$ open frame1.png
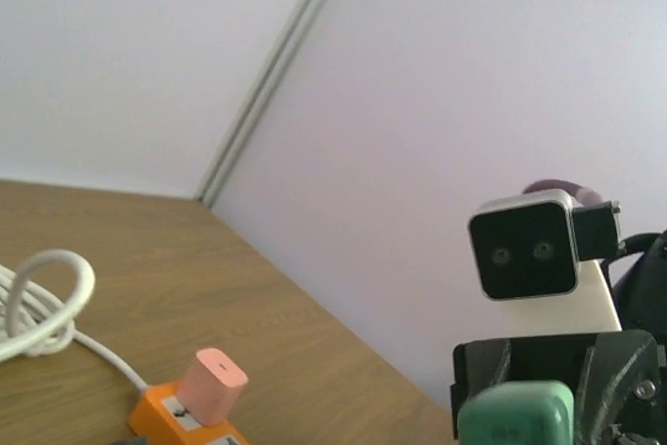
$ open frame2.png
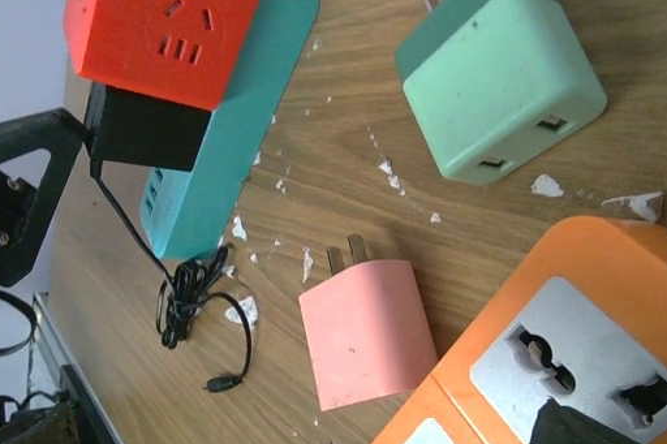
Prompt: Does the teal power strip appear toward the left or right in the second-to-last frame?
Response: right

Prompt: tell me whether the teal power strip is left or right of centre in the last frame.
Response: left

